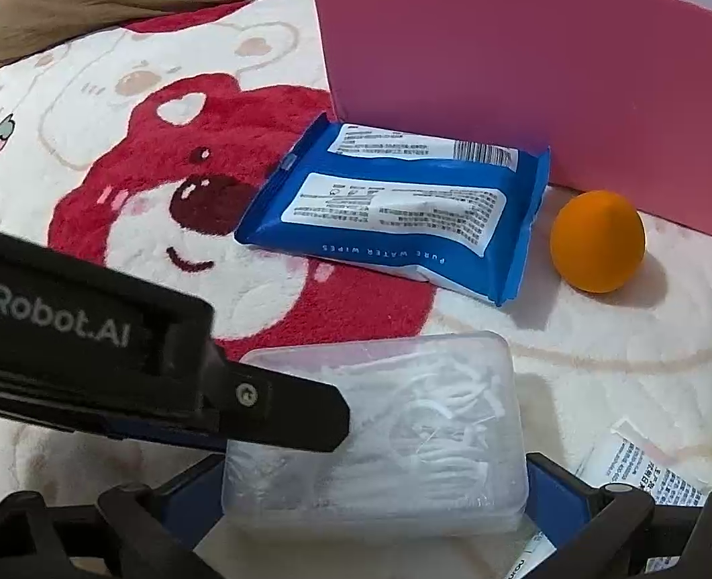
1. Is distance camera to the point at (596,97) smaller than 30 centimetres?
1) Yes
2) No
1)
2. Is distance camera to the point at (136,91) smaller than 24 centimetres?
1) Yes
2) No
2)
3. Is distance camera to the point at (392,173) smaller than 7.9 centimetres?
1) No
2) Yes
1)
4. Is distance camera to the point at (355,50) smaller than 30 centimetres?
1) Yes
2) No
1)
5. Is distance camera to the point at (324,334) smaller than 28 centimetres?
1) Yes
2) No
1)
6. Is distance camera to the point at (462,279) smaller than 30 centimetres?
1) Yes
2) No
1)
